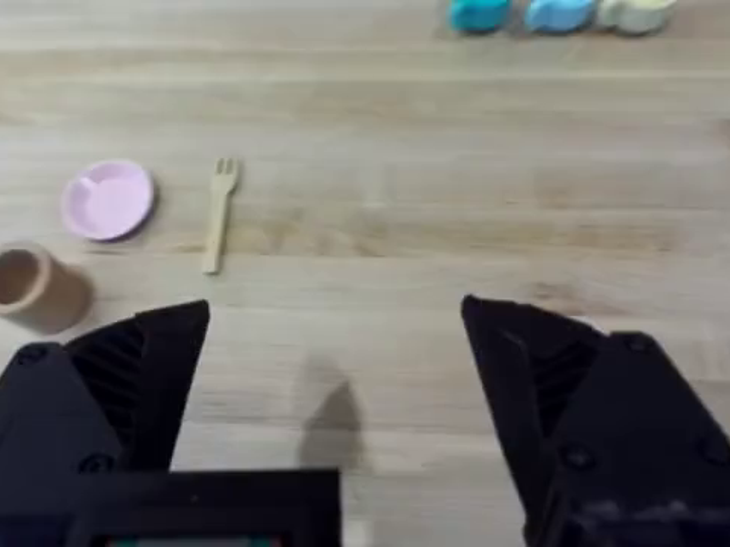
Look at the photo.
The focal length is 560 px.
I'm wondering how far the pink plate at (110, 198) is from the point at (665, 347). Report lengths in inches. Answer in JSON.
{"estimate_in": 18.1}
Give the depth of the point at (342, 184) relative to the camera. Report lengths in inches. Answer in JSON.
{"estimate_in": 18.8}
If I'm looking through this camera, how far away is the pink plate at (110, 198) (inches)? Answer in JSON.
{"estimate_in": 18.6}
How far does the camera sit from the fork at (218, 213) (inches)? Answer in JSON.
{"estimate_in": 18.5}
